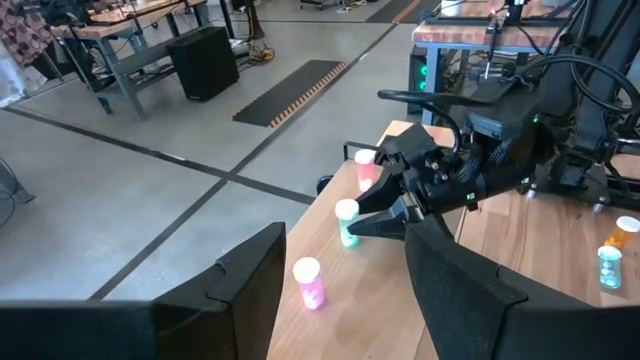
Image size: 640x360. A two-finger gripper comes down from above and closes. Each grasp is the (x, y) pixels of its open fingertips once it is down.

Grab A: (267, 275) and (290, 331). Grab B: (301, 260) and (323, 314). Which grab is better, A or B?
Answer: B

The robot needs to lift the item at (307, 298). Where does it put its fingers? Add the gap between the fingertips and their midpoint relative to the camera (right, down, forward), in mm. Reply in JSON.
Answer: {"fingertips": [[288, 291], [333, 278]], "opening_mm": 47, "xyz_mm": [-11, 106, 335]}

